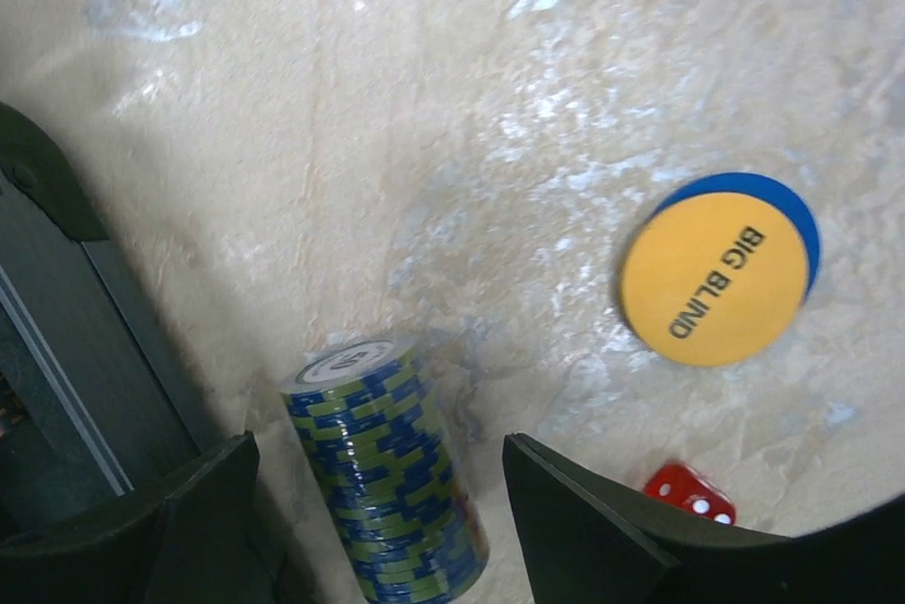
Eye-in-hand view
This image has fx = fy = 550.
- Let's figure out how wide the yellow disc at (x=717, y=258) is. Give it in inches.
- 1.9 in.
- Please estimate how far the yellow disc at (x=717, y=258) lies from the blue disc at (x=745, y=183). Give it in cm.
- 2.2 cm.
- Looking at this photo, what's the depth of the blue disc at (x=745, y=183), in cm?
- 14.5 cm.
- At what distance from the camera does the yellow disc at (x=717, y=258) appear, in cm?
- 14.6 cm.
